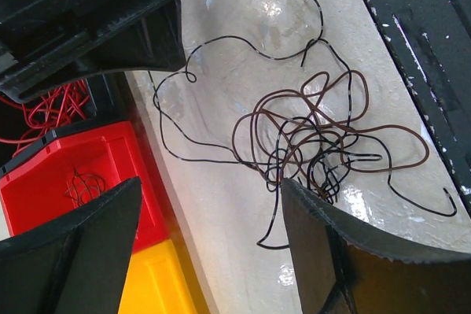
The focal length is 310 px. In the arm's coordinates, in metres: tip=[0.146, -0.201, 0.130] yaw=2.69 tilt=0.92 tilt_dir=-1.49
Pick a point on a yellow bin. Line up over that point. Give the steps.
Yellow bin: at (156, 297)
Going straight down, the gripper lands at: (295, 156)
Error right in the image ≈ -0.110 m
Error up in the image ≈ -0.133 m
Image right, in the arm's axes = (cos(yaw), sin(yaw)) = (cos(2.69), sin(2.69)) = (-0.900, 0.436)
Image up, in the arm's axes = (-sin(yaw), cos(yaw)) = (-0.436, -0.900)
Move = error right × image right + error up × image up = -0.110 × (-0.900, 0.436) + (-0.133) × (-0.436, -0.900) = (0.157, 0.072) m
Goal = tip + move = (0.146, -0.201) + (0.157, 0.072) = (0.303, -0.129) m
Length of the move = √(0.157² + 0.072²) = 0.173 m
Lined up to begin with (within 0.02 m)? 0.173 ≥ 0.02, so no
